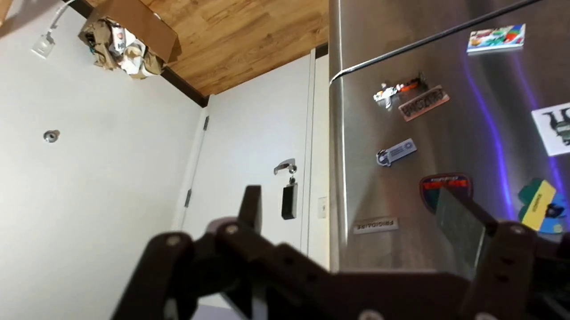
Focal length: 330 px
The z-distance from the camera to the surface at x=346, y=81 is 77.2 cm.
Of the surface at x=177, y=32 and the surface at x=425, y=266, the one in front from the camera's view is the surface at x=425, y=266.
Of the surface at x=553, y=41 and the surface at x=304, y=85, the one sitting further away is the surface at x=304, y=85.
Of the surface at x=192, y=64 and the surface at x=163, y=243, the one farther from the camera is the surface at x=192, y=64.
Going straight from the surface at x=304, y=85 to the surface at x=346, y=81 covers 146.2 cm.
